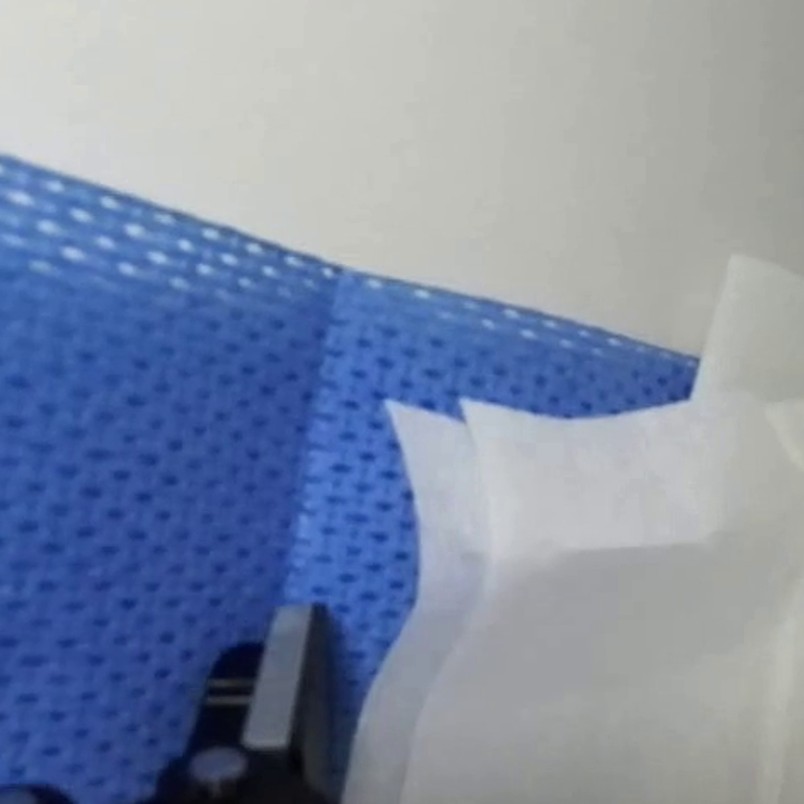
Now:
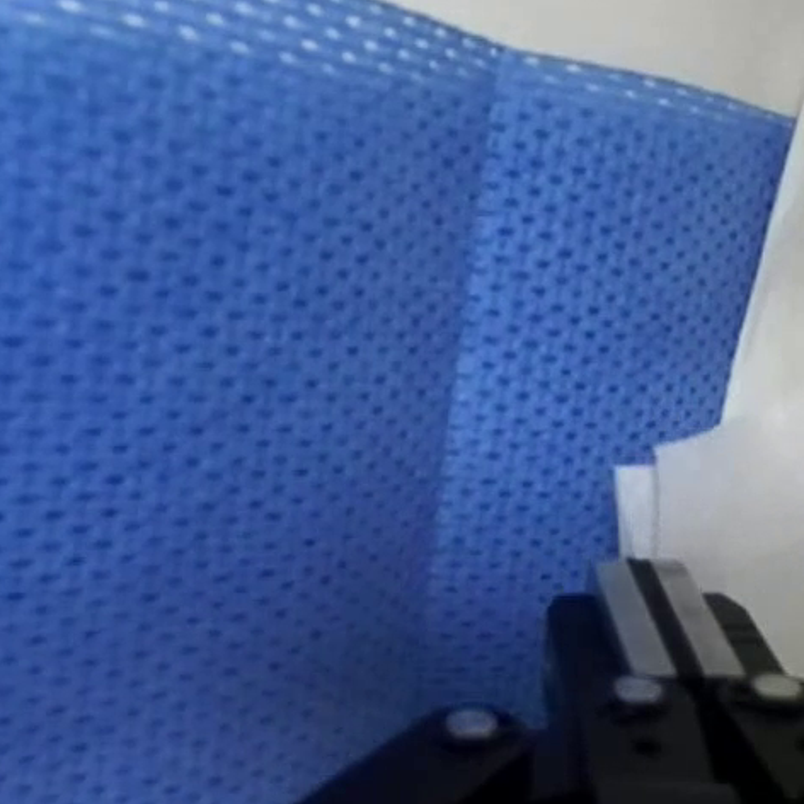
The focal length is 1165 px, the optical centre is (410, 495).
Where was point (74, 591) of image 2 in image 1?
out of view
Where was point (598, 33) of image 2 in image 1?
[448, 256]
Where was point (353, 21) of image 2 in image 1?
[134, 230]
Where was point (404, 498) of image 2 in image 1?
hidden
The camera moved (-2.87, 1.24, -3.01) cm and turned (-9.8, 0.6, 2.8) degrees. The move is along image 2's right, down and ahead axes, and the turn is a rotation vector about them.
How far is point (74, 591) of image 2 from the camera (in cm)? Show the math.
Same point in image 1: out of view, so can't triangulate
Depth by eye ≈ 15.7 cm
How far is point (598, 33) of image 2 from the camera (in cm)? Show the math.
Same point in image 1: (448, 256)
Lens distortion: small
Corrected for the turn = (448, 256) rotated by (9.8, -0.6, -2.8) degrees = (420, 37)
Parallax in x = 420 - 598 = -178 px
Pixels from centre = 420 - 410 = 10 px
Depth = (focal length * move right - pixels from centre * move ahead) / parallax = (1165 * (-2.87) - 10 * (-3.01)) / (-178) = (-3343.55 - (-30.1)) / (-178) = -3313.45 / (-178) = 18.6 cm
